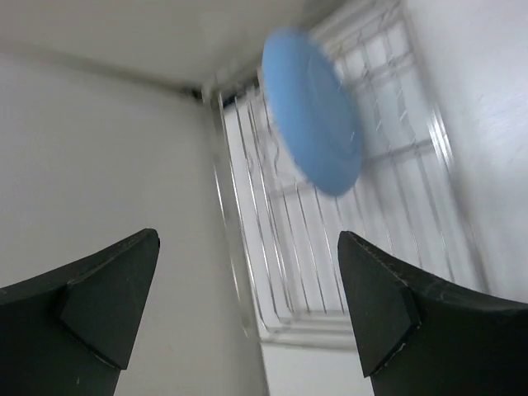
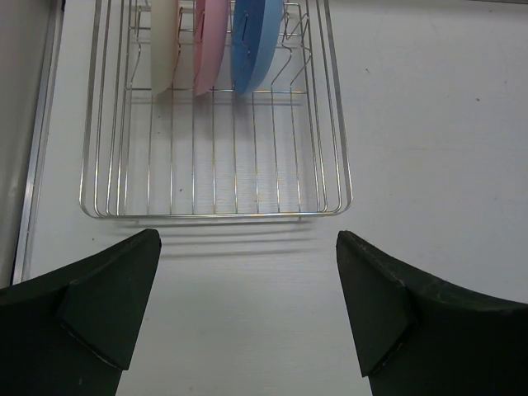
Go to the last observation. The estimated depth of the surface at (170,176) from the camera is 473 mm.
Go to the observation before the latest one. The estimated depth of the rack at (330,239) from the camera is 492 mm.
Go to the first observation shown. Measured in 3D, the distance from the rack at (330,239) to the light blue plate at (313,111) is 243 mm.
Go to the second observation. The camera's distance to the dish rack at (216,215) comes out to 453 mm.
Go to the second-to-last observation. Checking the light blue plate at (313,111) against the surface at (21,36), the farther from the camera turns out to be the surface at (21,36).
